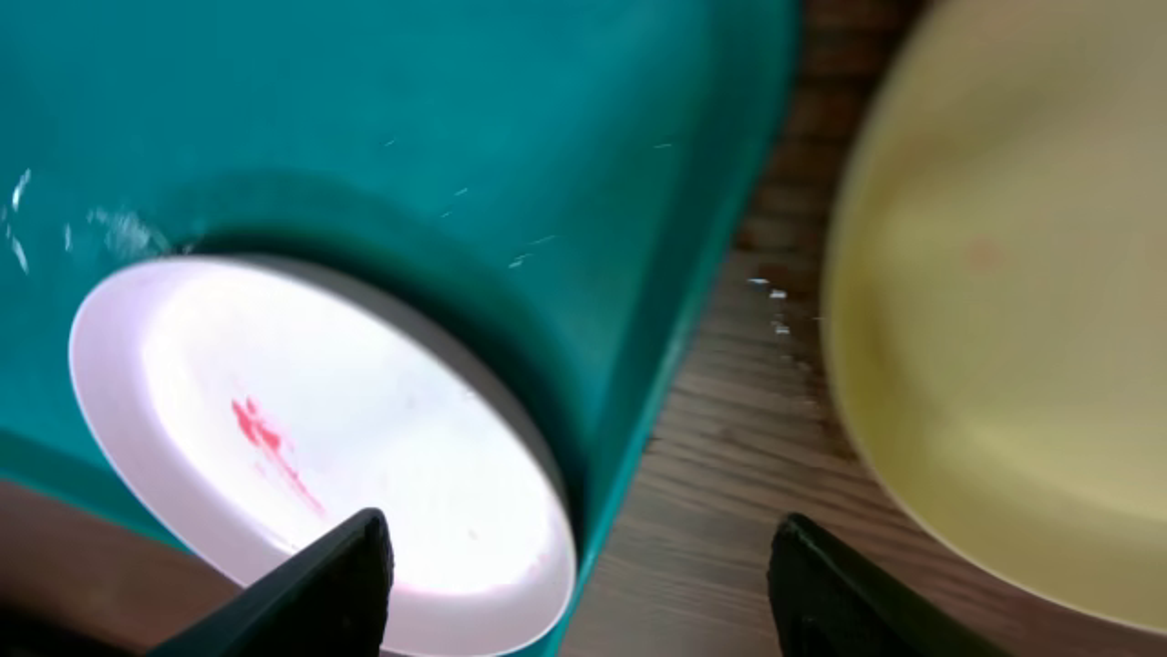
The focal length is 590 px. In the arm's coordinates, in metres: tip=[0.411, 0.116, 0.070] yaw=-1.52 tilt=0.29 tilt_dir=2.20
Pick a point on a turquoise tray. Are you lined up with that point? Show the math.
Turquoise tray: pixel (496, 152)
Going straight down, the gripper lands at: (647, 315)
Offset right in the image ~ -0.039 m
Offset up in the image ~ 0.038 m
Image right, in the arm's axes = (cos(yaw), sin(yaw)) = (cos(-1.52), sin(-1.52)) = (0.051, -0.999)
Image up, in the arm's axes = (-sin(yaw), cos(yaw)) = (0.999, 0.051)
Move = offset right * image right + offset up * image up = -0.039 * (0.051, -0.999) + 0.038 * (0.999, 0.051) = (0.036, 0.041) m
New position = tip + move = (0.411, 0.116) + (0.036, 0.041) = (0.447, 0.157) m
Length of the move = sqrt(0.036**2 + 0.041**2) = 0.055 m
Lined up (within 0.02 m)? 0.055 >= 0.02, so no
